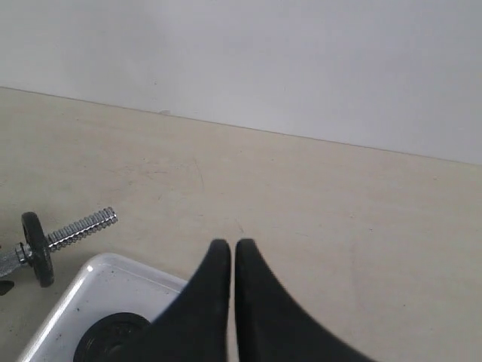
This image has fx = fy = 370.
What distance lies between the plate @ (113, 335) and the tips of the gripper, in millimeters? 369 mm
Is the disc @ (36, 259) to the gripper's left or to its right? Left
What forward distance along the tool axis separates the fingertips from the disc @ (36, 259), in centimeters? 23.3 cm
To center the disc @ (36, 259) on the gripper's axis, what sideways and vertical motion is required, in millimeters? 209 mm left and 157 mm down
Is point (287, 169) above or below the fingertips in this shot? Above
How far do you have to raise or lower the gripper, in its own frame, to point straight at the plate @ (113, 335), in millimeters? 255 mm down
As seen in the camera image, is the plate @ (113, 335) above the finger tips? No
